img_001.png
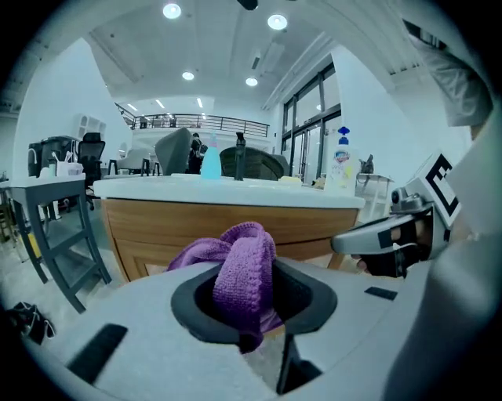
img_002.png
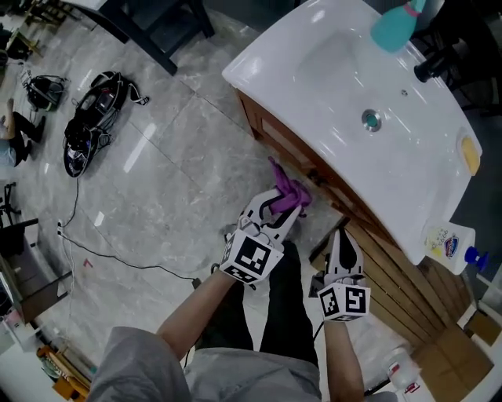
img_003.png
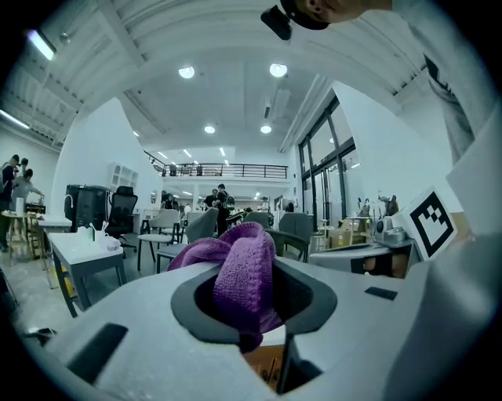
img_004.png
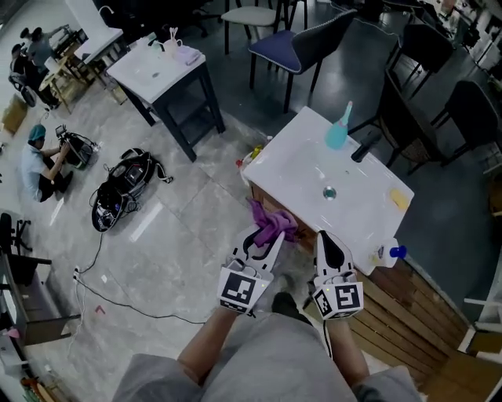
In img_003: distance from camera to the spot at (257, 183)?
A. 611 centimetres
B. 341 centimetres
A. 611 centimetres
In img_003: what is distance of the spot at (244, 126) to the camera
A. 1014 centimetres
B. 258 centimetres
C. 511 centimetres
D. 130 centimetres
C. 511 centimetres
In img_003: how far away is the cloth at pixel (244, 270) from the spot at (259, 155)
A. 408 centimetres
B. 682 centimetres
B. 682 centimetres
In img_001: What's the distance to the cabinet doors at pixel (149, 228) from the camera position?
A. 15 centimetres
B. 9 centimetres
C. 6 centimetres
A. 15 centimetres
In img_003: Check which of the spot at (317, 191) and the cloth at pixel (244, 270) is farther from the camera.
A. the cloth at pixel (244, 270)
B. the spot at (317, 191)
B. the spot at (317, 191)
